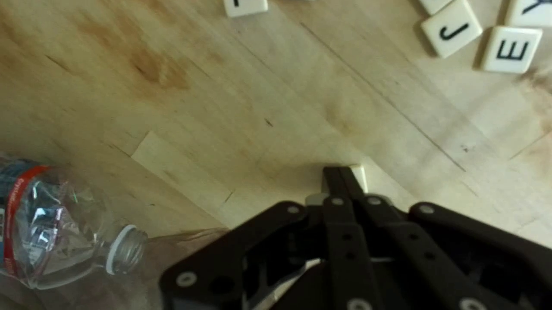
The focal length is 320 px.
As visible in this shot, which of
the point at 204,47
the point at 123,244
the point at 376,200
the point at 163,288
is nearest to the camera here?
the point at 163,288

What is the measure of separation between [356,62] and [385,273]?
0.322 ft

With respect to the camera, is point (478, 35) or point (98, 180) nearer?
point (478, 35)

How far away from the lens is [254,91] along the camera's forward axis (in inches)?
6.34

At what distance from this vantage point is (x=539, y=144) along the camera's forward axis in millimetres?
157

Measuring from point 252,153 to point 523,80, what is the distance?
0.442ft

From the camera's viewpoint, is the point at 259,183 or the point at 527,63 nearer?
the point at 527,63

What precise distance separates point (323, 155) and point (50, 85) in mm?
153

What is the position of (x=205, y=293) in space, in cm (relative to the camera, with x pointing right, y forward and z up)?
(-1.9, 8.4, -3.6)

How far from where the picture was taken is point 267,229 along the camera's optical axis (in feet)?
0.351

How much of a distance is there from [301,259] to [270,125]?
0.073m

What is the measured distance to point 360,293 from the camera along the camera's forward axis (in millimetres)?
72

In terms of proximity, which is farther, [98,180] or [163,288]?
[98,180]

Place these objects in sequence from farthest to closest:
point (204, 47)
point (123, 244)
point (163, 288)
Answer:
point (123, 244), point (204, 47), point (163, 288)

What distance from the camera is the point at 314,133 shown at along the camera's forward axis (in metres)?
0.167

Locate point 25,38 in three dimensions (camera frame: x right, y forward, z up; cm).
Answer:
(-13.0, 16.3, 6.1)

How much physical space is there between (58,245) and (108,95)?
0.272 ft

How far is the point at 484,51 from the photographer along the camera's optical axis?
142 mm

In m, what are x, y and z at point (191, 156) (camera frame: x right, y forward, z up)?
(-0.050, 0.182, 0.000)

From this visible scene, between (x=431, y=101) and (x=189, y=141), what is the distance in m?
0.128

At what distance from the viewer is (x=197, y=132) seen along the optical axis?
0.175 meters

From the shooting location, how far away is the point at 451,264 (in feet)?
0.275

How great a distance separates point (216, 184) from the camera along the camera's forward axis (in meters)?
0.188
